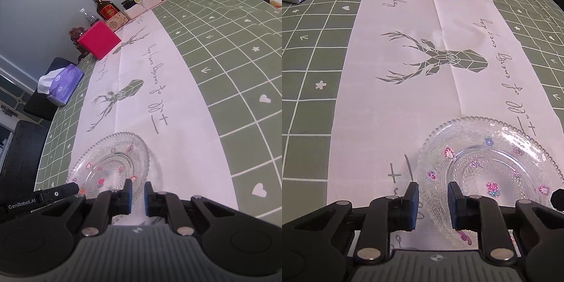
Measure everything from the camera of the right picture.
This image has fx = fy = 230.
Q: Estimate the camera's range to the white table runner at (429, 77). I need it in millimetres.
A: It's about 284 millimetres away.
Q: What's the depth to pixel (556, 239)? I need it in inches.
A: I'd say 2.3 inches.
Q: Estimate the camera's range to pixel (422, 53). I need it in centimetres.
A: I'd estimate 30.7 centimetres.
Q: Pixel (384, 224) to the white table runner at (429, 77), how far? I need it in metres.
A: Looks like 0.236 metres.
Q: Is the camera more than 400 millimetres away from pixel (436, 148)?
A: nope
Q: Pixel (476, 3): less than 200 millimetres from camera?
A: nope
